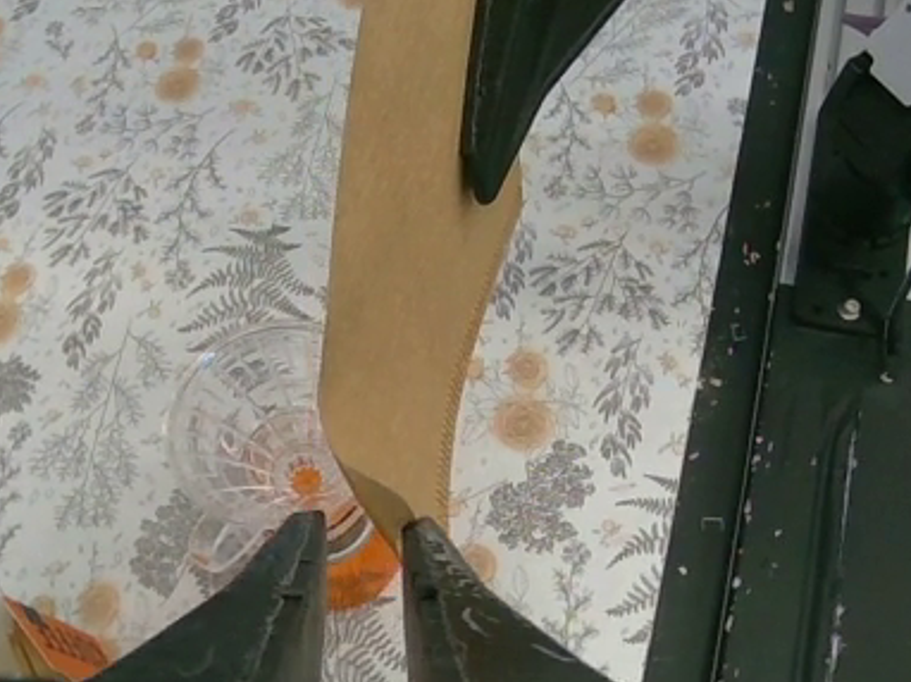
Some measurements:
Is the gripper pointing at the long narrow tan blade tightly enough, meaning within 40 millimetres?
Yes.
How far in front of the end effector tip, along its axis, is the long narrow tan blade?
46 millimetres.
